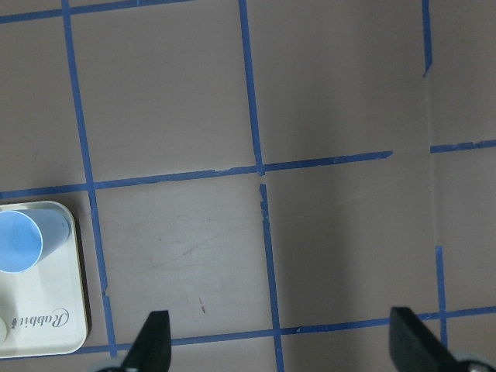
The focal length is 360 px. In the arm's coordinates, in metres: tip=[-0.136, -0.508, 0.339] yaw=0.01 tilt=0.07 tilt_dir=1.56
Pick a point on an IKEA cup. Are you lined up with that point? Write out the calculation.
IKEA cup: at (28, 244)
Going straight down, the gripper lands at: (260, 217)
Gap right in the image ≈ -0.312 m
Gap up in the image ≈ -0.026 m
Image right, in the arm's axes = (cos(yaw), sin(yaw)) = (cos(0.01), sin(0.01)) = (1.000, 0.010)
Image up, in the arm's axes = (-sin(yaw), cos(yaw)) = (-0.010, 1.000)
Move = gap right × image right + gap up × image up = -0.312 × (1.000, 0.010) + (-0.026) × (-0.010, 1.000) = (-0.312, -0.029) m
New position = tip + move = (-0.136, -0.508) + (-0.312, -0.029) = (-0.448, -0.537) m
Distance to move = √((-0.312)² + (-0.029)²) = 0.313 m
Lined up (within 0.02 m)? 0.313 ≥ 0.02, so no
